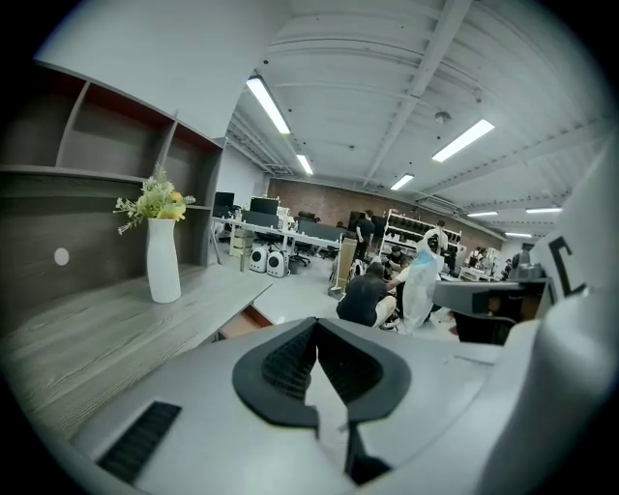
greater camera distance (the spot at pixel x=365, y=157, the spot at pixel x=268, y=181)	spot at pixel x=268, y=181
distance the spot at pixel x=204, y=331 to the spot at pixel x=365, y=157 (feet)	13.8
the spot at pixel x=187, y=306 distance from viewpoint (feet)	1.1
point-to-point distance the spot at pixel x=234, y=121–the spot at pixel x=268, y=181 (feet)	9.8
the spot at pixel x=234, y=121 camera depth (feet)	7.5
greater camera distance (the spot at pixel x=309, y=110, the spot at pixel x=204, y=331)	spot at pixel x=309, y=110
the spot at pixel x=251, y=244 z-depth (feet)	11.4
straight-line distance the spot at pixel x=187, y=306 to the spot at pixel x=251, y=244 (feet)	11.0
